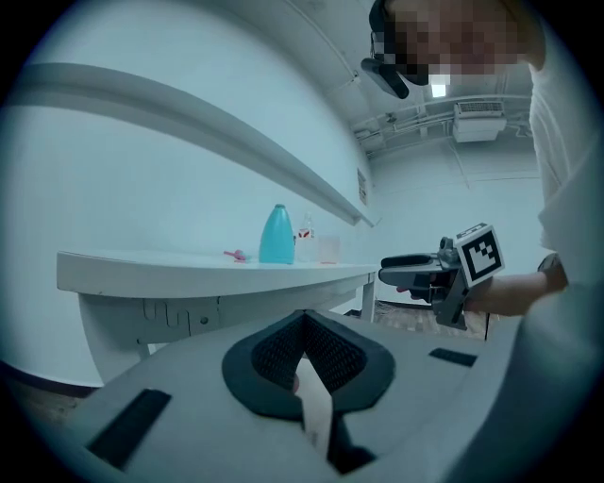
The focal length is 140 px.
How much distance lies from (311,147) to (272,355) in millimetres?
1343

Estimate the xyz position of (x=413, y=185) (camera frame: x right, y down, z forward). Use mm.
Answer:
(2067, -1047, 2142)

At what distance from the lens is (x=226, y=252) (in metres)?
0.409

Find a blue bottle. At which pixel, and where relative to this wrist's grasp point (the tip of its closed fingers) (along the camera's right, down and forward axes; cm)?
(276, 234), offset (-6.2, -7.0, 19.5)

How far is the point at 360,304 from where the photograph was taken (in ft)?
6.463

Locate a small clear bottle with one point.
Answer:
[305,226]

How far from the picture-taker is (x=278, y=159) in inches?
37.21

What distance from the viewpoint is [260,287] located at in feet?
0.447

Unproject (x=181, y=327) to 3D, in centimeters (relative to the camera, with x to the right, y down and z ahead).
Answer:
(-11.2, 8.0, 9.7)

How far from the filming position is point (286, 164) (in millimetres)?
1002

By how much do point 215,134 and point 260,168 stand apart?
0.351m

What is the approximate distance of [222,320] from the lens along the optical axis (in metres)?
0.130

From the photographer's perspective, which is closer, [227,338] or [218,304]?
[227,338]

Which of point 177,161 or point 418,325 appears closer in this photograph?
point 177,161

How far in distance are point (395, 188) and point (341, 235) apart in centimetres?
175.0

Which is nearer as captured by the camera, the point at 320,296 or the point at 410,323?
the point at 320,296

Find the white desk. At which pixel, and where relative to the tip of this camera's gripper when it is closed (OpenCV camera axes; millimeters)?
[190, 271], offset (-91, -32, -21)

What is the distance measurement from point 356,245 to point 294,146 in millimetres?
1600

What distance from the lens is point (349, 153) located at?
179.4cm

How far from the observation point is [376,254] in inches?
95.11
